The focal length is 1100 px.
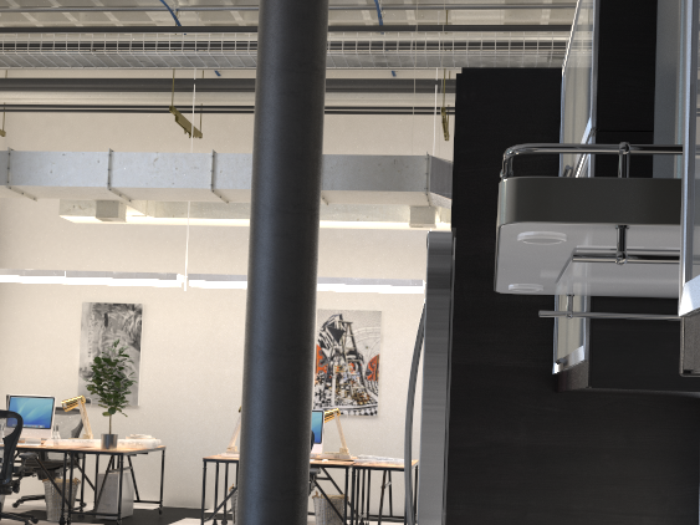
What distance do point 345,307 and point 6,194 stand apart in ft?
13.8

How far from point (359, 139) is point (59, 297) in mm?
3984

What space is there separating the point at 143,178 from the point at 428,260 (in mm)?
6710

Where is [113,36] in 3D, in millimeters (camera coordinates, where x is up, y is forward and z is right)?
(2269, 11337, -2386)

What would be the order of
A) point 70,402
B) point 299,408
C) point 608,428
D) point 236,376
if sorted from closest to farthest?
point 608,428, point 299,408, point 70,402, point 236,376

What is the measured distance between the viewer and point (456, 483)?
107 inches

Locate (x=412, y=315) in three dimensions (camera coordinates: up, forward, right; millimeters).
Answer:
(-599, 12435, 701)

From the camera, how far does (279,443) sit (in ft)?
25.9

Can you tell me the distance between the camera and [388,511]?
1218 cm

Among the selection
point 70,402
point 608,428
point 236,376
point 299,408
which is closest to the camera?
point 608,428

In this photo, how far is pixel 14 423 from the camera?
9923 millimetres

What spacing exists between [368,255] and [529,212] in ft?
37.6

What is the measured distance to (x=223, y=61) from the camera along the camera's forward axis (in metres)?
11.1

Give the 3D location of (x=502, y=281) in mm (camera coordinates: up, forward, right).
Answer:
(-30, 1665, 230)

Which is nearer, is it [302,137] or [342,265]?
[302,137]

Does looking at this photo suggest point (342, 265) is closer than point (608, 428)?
No

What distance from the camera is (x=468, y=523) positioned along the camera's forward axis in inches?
106

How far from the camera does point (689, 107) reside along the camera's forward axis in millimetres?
927

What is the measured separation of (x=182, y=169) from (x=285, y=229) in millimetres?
1499

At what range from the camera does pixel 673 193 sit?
1.11 meters

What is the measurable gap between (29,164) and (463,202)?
721 centimetres

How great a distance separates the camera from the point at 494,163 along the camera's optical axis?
2812 millimetres
